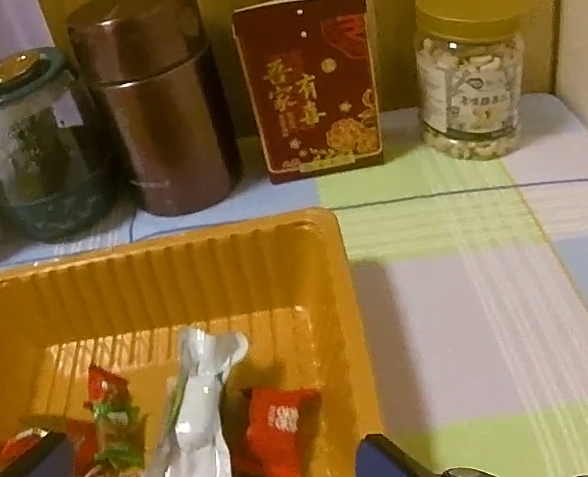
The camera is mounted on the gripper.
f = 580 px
In the real scene, the spot at (59, 409) and the spot at (314, 151) are separated by 298 mm, point to point.
In the real scene, the spot at (226, 34) and the spot at (520, 475) are separated by 428 mm, point to point.
In the real scene, the spot at (275, 232) and the spot at (352, 320) are separated by 96 mm, point to point.
Comparing how far the spot at (314, 151) and the spot at (59, 409) are from the camera, the farther is the spot at (314, 151).
In this photo, of the spot at (275, 232) and the spot at (451, 28), the more distant one is the spot at (451, 28).
The spot at (520, 475) lies at roughly 296 mm from the camera.
From the lens, the spot at (226, 34) is about 512 mm away.
Along the camera's viewing axis, the spot at (352, 320) is 319 mm out.
